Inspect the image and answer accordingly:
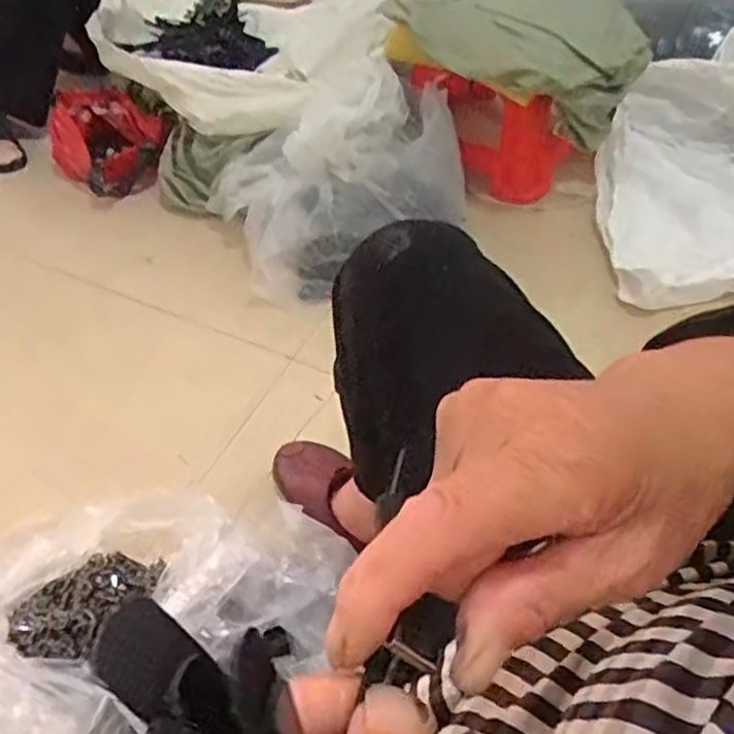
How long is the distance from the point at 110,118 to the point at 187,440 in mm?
739

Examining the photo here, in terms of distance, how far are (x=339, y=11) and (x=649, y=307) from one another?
33.42 inches

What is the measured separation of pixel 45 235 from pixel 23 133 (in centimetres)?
28.4

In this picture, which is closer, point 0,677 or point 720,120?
point 0,677

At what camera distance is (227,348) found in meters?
1.144

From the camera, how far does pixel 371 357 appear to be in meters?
0.573

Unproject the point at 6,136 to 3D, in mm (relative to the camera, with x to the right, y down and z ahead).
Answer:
(-741, -474, 1485)

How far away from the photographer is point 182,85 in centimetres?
124.2

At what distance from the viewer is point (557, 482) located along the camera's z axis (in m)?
0.168

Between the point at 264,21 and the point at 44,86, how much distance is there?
0.483 metres

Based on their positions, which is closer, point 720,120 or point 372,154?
point 372,154

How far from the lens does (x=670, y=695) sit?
25.9 centimetres

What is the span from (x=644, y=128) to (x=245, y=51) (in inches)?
31.25

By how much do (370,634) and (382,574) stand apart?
1.4 cm

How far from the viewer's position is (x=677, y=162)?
1343mm

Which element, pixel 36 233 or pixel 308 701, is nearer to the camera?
pixel 308 701

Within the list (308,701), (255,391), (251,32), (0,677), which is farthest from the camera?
(251,32)

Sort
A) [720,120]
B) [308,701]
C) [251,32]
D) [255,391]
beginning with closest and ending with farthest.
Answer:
[308,701], [255,391], [720,120], [251,32]

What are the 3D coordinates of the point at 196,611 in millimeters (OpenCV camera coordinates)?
(-168, 241, 710)

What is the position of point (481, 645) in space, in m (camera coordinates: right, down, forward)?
(0.029, 0.069, 0.180)

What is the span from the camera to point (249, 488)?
101.4 centimetres

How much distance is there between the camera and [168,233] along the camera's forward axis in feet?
4.295

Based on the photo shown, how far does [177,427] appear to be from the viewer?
3.598 ft
